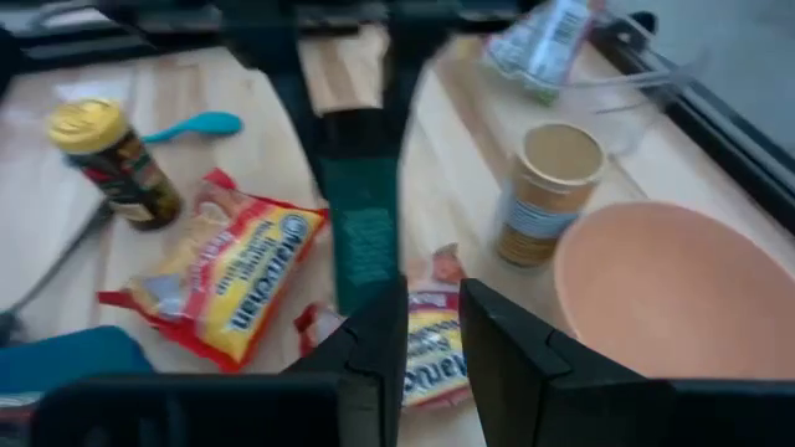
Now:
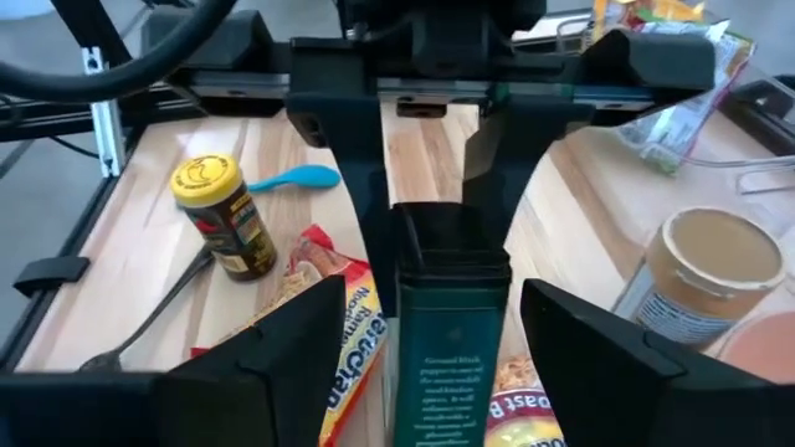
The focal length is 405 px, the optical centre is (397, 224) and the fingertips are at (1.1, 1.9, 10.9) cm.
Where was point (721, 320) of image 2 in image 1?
[562, 214]
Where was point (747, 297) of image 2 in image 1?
[579, 191]
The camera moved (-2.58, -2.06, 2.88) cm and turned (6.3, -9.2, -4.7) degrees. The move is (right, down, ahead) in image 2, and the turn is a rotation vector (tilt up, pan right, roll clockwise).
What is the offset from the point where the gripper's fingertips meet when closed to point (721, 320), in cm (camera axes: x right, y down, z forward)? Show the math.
Same point in image 1: (562, 214)
Lens distortion: small
Without the rotation = (562, 214) rotated by (-6.3, 9.2, 4.7) degrees = (643, 277)
Parallax in x = 643 − 721 = -78 px
Pixels from centre = 643 − 397 = 246 px
Depth = (focal length × move right − pixels from centre × move ahead) ÷ parallax = (405 × (-2.58) − 246 × 2.88) ÷ (-78) = (-1044.9 − 708.48) ÷ (-78) = -1753.38 ÷ (-78) = 22.5 cm
Right of the camera ≈ 18.2 cm
Down from the camera ≈ 5.4 cm
Offset = (right, down, depth) − fingertips = (18.2, 5.4, 22.5) − (1.1, 1.9, 10.9) = (17.1, 3.5, 11.6) cm
Would the fingertips close on that exact spot? no
